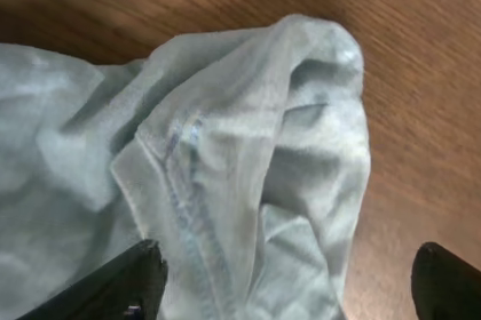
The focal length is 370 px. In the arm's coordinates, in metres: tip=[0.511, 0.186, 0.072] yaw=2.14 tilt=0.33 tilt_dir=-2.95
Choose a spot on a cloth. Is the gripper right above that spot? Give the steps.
Cloth: at (192, 148)
Spot straight below the gripper: (270, 190)
Offset right in the image ≈ -0.027 m
Offset up in the image ≈ 0.022 m
Image right, in the arm's axes = (cos(yaw), sin(yaw)) = (cos(2.14), sin(2.14)) = (-0.539, 0.842)
Image up, in the arm's axes = (-sin(yaw), cos(yaw)) = (-0.842, -0.539)
Move = offset right · image right + offset up · image up = -0.027 · (-0.539, 0.842) + 0.022 · (-0.842, -0.539) = (-0.004, -0.035) m
Goal = tip + move = (0.511, 0.186) + (-0.004, -0.035) = (0.507, 0.151) m
Length of the move = √((-0.004)² + (-0.035)²) = 0.035 m
Lined up (within 0.02 m)? 0.035 ≥ 0.02, so no
